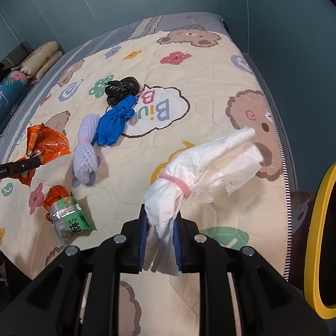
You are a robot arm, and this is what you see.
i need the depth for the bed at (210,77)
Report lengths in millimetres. 298 millimetres
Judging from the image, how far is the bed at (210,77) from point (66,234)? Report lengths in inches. 16.1 inches
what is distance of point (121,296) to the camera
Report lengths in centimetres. 15.3 centimetres
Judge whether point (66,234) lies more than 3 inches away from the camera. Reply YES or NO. YES
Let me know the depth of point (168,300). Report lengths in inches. 5.6 inches
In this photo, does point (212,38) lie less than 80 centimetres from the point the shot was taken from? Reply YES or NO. YES
